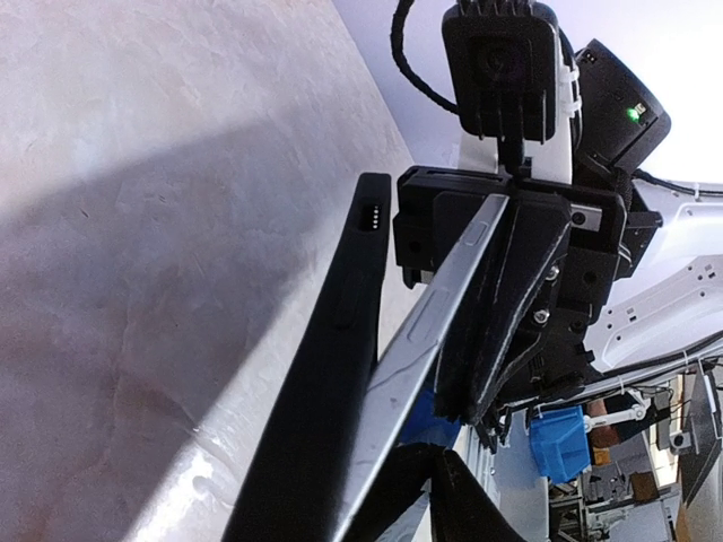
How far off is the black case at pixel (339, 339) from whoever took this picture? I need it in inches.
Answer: 3.1 in
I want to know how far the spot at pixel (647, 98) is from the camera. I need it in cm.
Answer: 16.1 cm
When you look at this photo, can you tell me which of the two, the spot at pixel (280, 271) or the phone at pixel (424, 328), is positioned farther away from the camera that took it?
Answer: The spot at pixel (280, 271)
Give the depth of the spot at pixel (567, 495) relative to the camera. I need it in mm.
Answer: 2878 mm
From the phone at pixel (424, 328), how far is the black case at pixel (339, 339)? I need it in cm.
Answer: 1.8 cm
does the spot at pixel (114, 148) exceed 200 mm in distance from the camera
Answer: No
